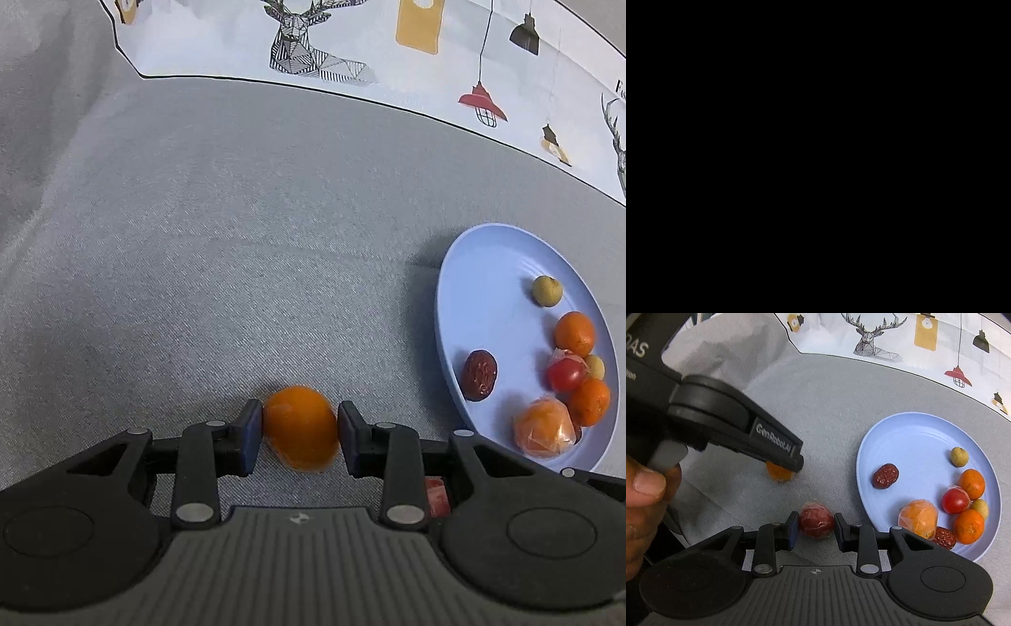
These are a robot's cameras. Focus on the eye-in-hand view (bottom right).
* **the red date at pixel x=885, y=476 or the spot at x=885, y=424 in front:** the red date at pixel x=885, y=476
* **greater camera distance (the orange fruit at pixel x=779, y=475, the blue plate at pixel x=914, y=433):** the blue plate
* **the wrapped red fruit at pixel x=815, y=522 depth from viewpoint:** 13.2 cm
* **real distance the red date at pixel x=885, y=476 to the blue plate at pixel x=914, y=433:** 9.4 cm
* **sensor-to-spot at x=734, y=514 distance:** 19.3 cm
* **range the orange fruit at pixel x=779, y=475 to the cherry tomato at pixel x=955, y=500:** 19.2 cm
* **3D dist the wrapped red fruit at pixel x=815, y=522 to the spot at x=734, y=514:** 11.5 cm
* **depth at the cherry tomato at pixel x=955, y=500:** 14.6 cm
